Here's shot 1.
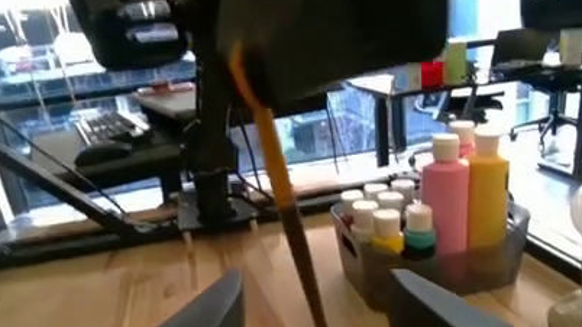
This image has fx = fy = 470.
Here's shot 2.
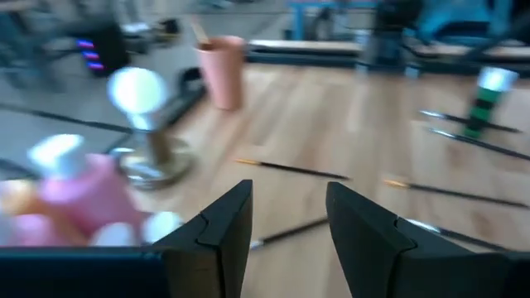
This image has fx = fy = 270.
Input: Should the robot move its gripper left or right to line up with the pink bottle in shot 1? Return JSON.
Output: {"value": "right"}
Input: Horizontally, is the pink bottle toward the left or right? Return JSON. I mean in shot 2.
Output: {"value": "left"}
